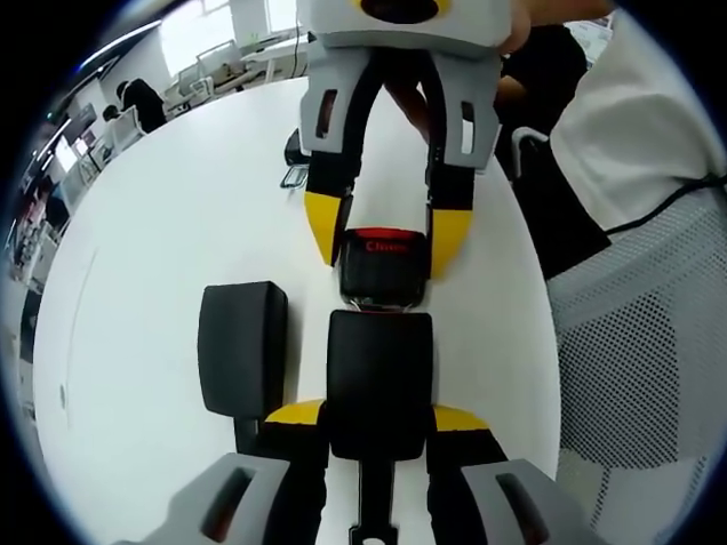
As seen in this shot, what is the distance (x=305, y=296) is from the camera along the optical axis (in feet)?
0.489

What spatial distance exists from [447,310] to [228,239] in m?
0.172

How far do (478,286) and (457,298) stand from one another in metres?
0.019

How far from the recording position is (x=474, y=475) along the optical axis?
4.4cm

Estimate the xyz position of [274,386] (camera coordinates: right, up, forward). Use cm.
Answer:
(-4.8, -5.9, 11.2)

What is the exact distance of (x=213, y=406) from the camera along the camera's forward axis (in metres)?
0.098

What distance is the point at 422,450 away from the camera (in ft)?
0.269

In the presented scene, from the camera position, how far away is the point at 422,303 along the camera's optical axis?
145mm

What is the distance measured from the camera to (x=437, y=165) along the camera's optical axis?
0.107 m

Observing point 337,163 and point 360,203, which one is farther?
point 360,203

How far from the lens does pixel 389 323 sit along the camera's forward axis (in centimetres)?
10.5

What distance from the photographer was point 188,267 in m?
0.163

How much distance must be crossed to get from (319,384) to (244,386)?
0.139 ft

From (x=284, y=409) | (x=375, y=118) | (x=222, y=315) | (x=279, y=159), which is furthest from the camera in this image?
(x=375, y=118)

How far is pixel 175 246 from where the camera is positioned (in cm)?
17.5

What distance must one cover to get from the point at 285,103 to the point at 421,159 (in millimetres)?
256

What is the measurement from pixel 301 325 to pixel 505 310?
133mm

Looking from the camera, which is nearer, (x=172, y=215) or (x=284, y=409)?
(x=284, y=409)

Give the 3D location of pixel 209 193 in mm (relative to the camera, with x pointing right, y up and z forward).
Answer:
(-158, 83, 203)

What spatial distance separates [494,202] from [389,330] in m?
0.160

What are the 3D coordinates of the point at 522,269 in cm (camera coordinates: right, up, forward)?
(12.0, 0.4, 15.5)

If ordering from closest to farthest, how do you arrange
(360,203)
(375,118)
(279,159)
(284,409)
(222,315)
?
(284,409) → (222,315) → (360,203) → (279,159) → (375,118)

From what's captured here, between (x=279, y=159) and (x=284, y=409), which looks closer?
(x=284, y=409)
